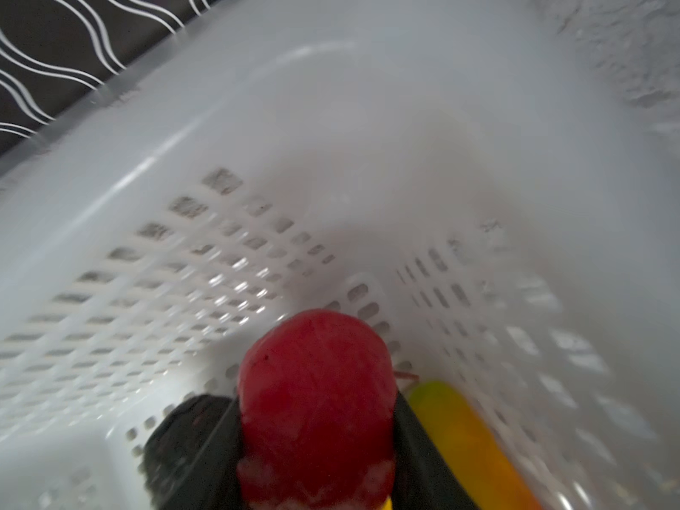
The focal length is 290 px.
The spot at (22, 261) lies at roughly 0.056 m from the camera.
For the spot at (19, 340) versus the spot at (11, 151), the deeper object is the spot at (11, 151).
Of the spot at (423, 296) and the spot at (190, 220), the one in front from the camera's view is the spot at (190, 220).
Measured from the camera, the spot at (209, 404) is 0.124 m away.
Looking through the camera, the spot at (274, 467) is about 0.077 m away.
